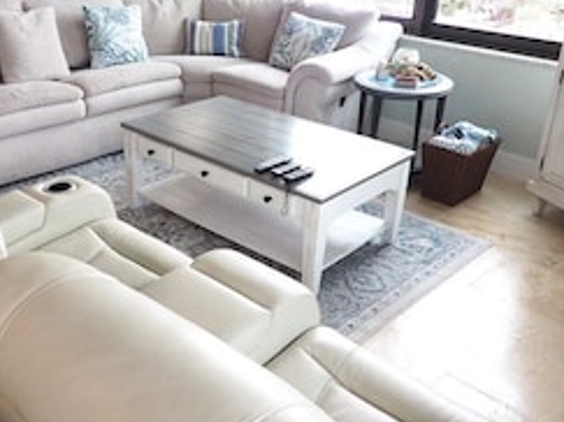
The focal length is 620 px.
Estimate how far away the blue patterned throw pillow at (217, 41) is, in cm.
430.9
